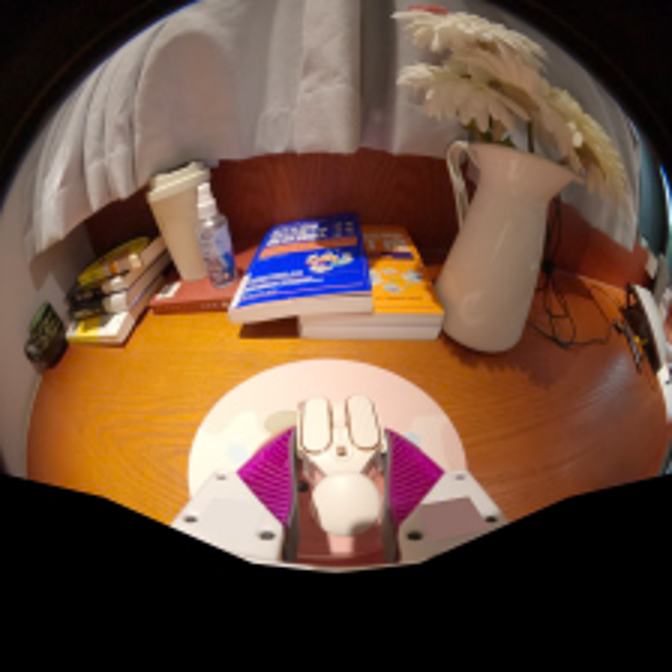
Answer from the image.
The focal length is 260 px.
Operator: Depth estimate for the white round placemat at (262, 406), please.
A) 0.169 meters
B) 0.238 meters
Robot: B
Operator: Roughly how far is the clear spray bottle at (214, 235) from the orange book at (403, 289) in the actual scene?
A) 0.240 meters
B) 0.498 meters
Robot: A
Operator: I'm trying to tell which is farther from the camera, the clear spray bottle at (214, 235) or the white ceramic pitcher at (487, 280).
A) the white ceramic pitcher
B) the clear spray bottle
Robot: B
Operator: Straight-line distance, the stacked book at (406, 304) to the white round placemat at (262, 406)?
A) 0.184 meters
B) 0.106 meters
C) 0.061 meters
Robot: A
